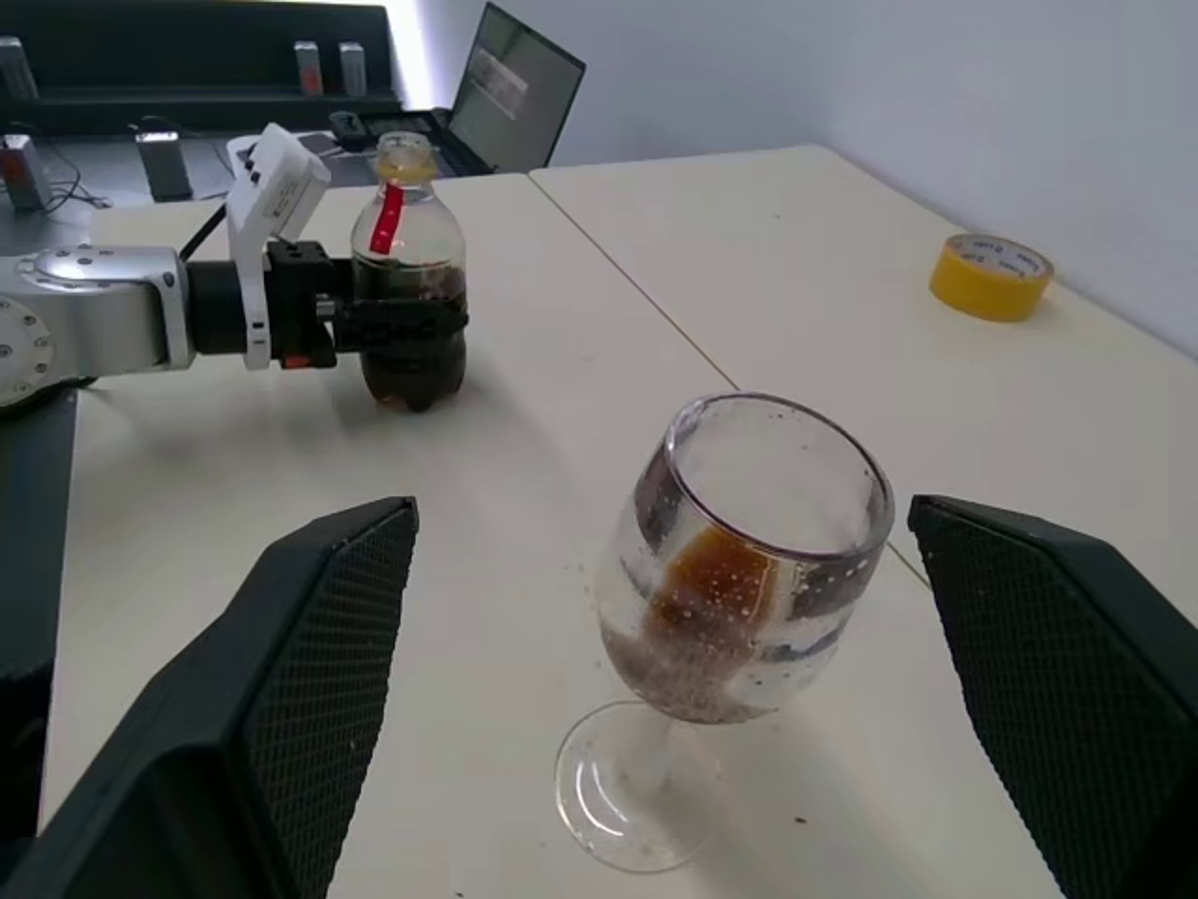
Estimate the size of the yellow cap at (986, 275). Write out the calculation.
True size: about 8.0 cm
Edge pixels: (941, 257), (1040, 297)
Size in the image = sqrt((1040 - 941)^2 + (297 - 257)^2) = 107 px
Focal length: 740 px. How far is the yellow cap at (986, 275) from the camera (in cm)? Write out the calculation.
Distance = focal length * true size / size in the image = 740 * 8.0 / 107 = 55.3 cm
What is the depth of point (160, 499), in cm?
37.4
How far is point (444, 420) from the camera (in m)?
0.436
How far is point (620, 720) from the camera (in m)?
0.306
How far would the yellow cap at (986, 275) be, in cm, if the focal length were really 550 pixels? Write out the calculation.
Distance = focal length * true size / size in the image = 550 * 8.0 / 107 = 41.1 cm
